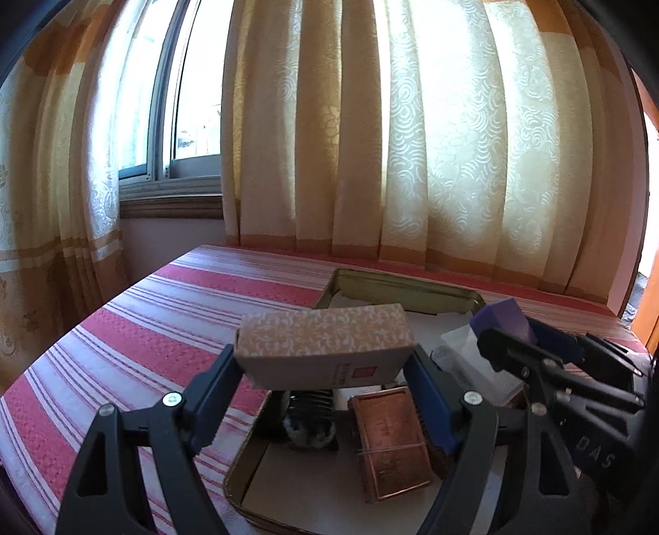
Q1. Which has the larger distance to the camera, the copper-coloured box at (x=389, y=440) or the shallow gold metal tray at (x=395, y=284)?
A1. The shallow gold metal tray.

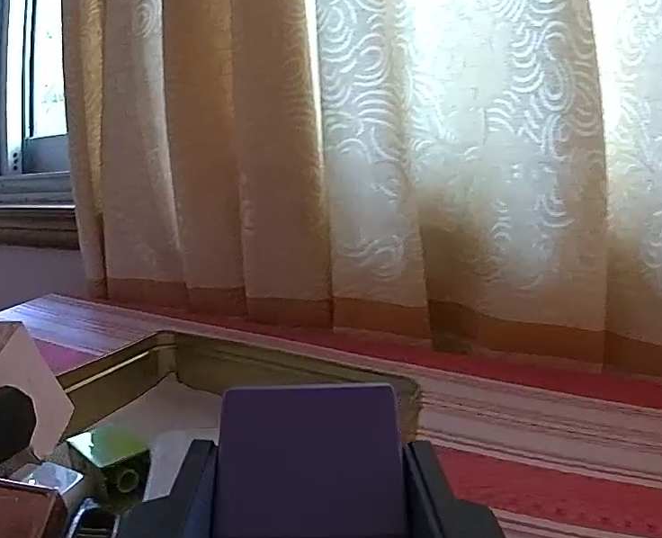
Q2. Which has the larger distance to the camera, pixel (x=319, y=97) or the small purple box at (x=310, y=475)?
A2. Pixel (x=319, y=97).

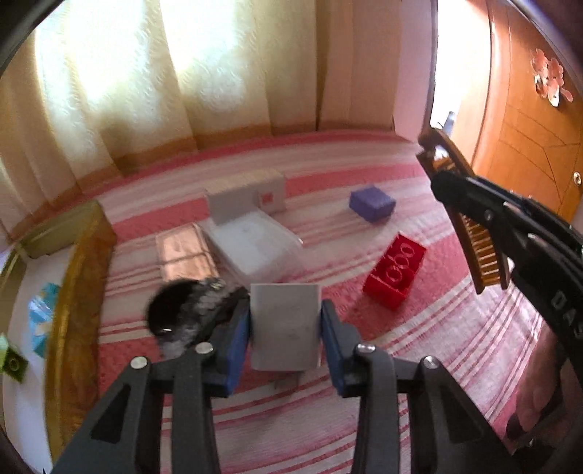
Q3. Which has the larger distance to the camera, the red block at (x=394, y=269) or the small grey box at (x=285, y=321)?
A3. The red block.

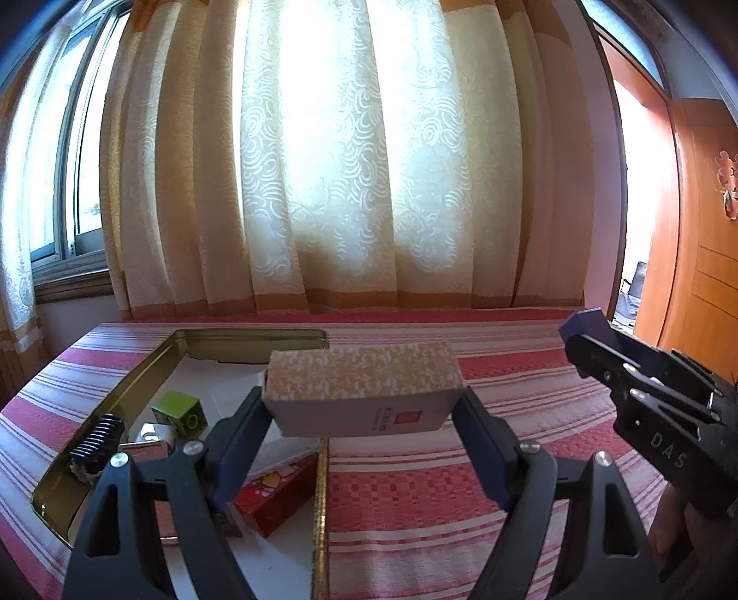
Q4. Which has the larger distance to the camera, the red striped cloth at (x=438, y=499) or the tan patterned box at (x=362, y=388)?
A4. The red striped cloth.

